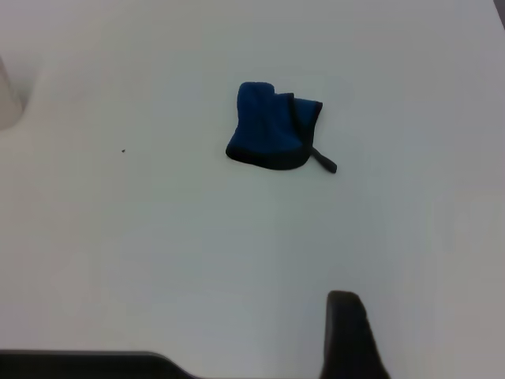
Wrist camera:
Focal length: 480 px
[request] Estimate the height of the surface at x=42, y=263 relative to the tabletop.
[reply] 0.0 centimetres
